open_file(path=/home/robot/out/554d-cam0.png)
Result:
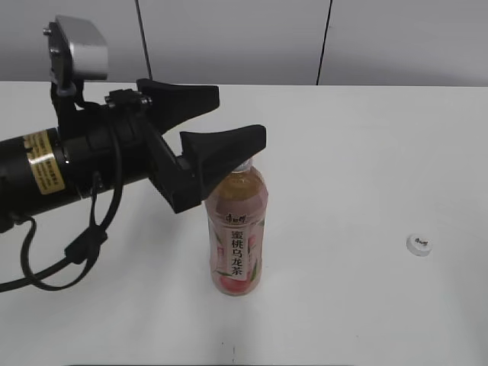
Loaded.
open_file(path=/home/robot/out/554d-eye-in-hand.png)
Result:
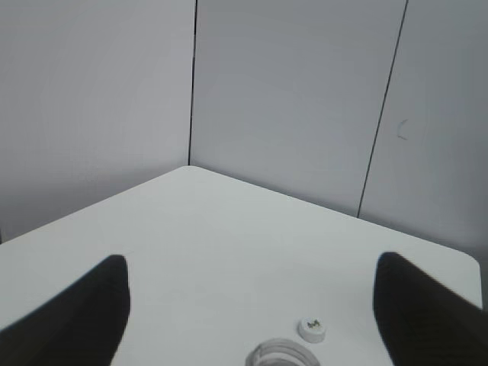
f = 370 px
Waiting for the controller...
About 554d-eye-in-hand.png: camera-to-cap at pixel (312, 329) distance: 401mm
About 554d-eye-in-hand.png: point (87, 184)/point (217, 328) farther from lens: point (87, 184)
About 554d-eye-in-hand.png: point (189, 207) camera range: 656mm
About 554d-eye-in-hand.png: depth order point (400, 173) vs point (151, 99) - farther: point (151, 99)
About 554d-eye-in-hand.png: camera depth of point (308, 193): 735mm
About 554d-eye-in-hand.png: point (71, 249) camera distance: 509mm
